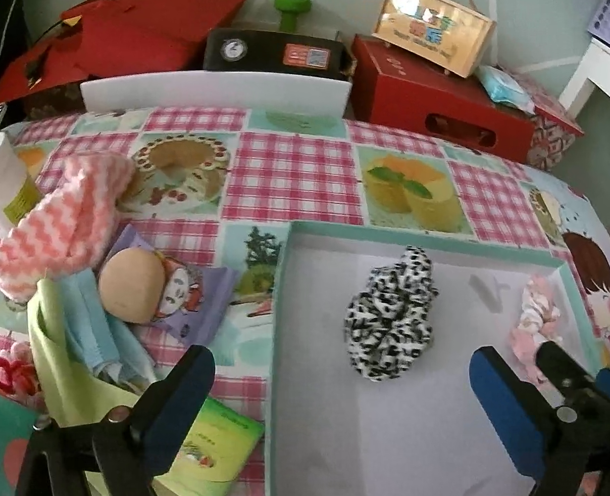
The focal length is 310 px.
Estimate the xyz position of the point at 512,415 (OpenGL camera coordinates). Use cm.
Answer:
(5.8, -4.8, -6.4)

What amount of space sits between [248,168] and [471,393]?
276 millimetres

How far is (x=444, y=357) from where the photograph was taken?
7.94 inches

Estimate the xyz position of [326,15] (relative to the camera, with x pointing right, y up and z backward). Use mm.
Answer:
(29, 490, -520)

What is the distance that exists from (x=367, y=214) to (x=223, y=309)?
152 millimetres

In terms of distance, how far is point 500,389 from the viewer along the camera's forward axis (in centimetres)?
7.4

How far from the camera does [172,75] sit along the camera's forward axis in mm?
344

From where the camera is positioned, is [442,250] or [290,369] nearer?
[290,369]

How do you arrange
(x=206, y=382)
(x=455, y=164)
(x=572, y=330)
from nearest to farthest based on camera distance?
(x=206, y=382)
(x=572, y=330)
(x=455, y=164)

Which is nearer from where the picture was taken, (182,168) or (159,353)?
(159,353)

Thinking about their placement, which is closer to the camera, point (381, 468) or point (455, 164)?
point (381, 468)

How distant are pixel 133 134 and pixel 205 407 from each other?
0.994 feet

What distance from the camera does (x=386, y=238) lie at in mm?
234

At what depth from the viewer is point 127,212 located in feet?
0.806

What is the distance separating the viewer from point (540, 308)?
20.4cm

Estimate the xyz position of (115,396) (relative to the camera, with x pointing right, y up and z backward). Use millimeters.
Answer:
(-118, -87, -147)

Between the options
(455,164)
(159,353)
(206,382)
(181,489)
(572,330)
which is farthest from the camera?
(455,164)

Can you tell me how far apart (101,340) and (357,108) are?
1.569 feet

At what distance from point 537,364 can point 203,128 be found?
0.371 m

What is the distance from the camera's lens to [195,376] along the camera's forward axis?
0.298ft

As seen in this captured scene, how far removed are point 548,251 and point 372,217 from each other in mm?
232

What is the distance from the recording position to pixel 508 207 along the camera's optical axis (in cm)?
32.2

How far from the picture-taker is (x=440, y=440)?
0.164 meters
